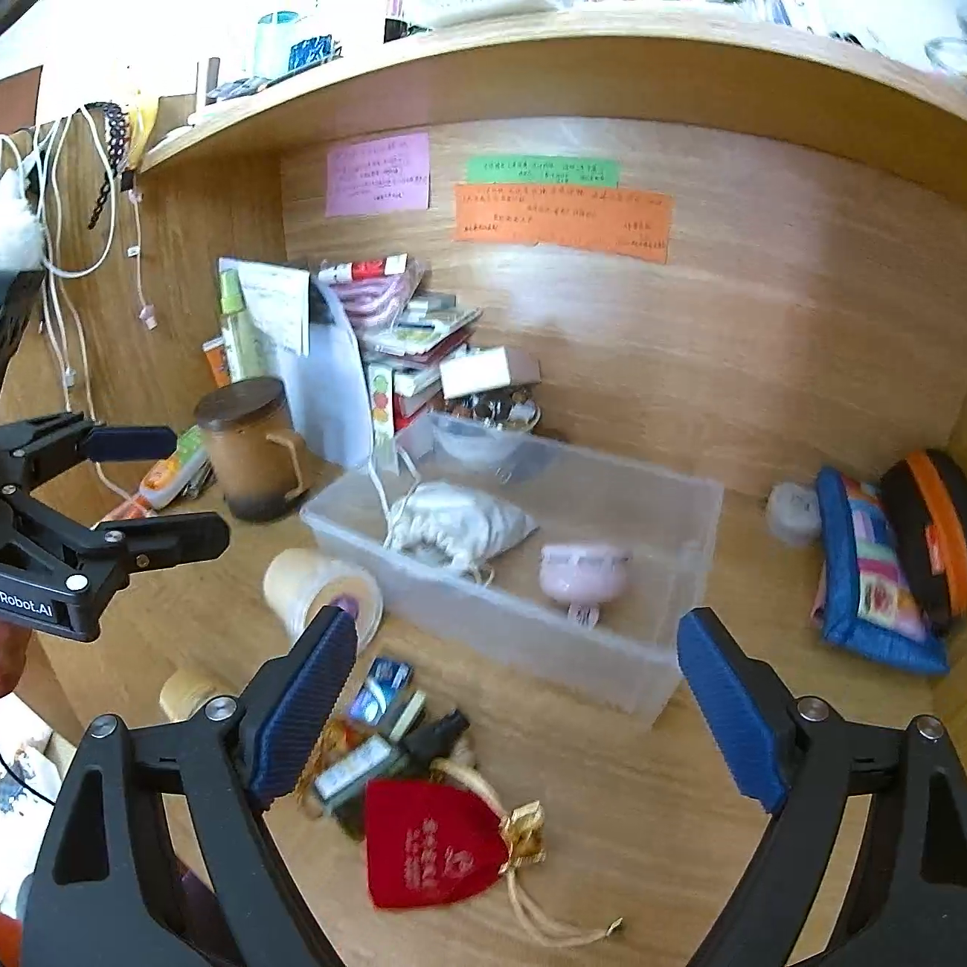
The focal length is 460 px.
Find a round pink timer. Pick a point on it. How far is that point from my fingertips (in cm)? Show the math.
Where the fingertips would meet: pixel (518, 620), depth ≈ 12.9 cm
Round pink timer: pixel (585, 577), depth ≈ 27.1 cm
Ahead = object depth - fingertip depth = 27.1 - 12.9 = 14.2 cm
Right of the fingertips ≈ 4.2 cm
Down from the fingertips ≈ 1.4 cm
Distance = sqrt(ahead^2 + right^2 + down^2) = sqrt(14.2^2 + 4.2^2 + 1.4^2) = 14.9 cm
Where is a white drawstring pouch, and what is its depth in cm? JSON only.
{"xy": [455, 521], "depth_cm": 31.5}
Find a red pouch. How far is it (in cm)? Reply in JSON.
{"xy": [425, 841], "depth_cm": 16.0}
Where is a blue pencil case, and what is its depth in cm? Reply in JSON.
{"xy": [872, 573], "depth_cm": 25.2}
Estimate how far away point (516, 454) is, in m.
0.378
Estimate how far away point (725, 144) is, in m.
0.259
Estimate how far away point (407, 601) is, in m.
0.285
